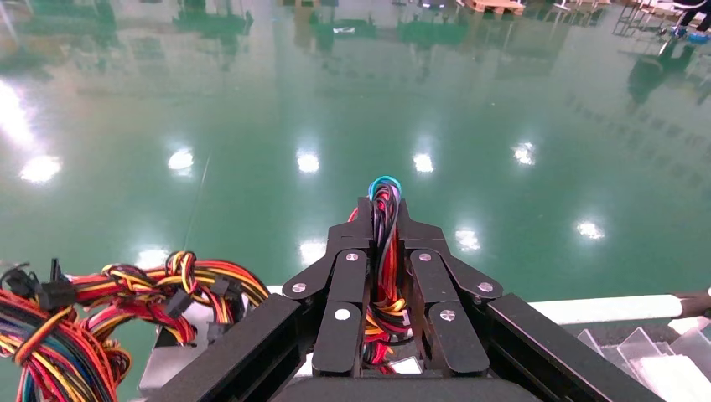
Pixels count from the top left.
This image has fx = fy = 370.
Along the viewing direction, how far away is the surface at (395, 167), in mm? 2080 millimetres
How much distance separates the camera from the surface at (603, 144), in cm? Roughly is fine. 248 centimetres
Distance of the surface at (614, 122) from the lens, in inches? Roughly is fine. 107 inches
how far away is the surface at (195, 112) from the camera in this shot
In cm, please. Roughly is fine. 232 centimetres
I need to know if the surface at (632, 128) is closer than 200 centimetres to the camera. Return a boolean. false
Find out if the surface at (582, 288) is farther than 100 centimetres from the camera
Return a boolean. true
